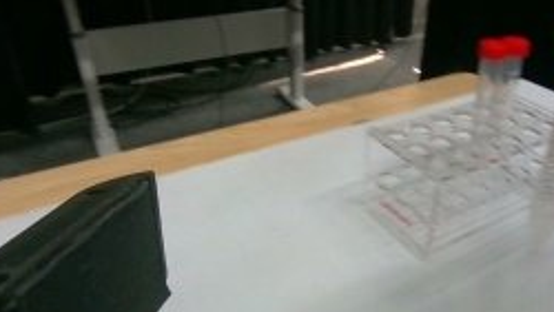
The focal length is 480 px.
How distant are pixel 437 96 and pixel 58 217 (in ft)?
2.042

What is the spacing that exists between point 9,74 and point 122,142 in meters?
0.400

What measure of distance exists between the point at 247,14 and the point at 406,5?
3.976 feet

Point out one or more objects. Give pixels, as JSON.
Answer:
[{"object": "clear rack", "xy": [459, 178]}]

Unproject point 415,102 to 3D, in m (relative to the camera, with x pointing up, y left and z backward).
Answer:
(0.070, -0.183, -0.618)

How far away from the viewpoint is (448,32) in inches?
58.02

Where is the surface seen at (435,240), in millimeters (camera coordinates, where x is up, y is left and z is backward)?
(-64, -122, -353)

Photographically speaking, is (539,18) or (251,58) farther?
(251,58)

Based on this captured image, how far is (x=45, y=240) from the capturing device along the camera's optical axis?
6.6 centimetres

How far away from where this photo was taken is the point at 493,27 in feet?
4.407

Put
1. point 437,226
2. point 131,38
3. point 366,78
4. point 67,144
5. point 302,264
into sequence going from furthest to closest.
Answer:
point 366,78
point 67,144
point 131,38
point 437,226
point 302,264

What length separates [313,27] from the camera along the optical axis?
2.441m

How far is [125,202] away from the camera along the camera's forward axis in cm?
7.8

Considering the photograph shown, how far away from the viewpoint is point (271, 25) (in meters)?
1.876

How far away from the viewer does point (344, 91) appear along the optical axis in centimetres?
213.3

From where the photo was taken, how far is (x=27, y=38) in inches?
78.82

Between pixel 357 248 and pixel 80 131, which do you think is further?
pixel 80 131

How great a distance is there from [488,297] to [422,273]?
48 mm
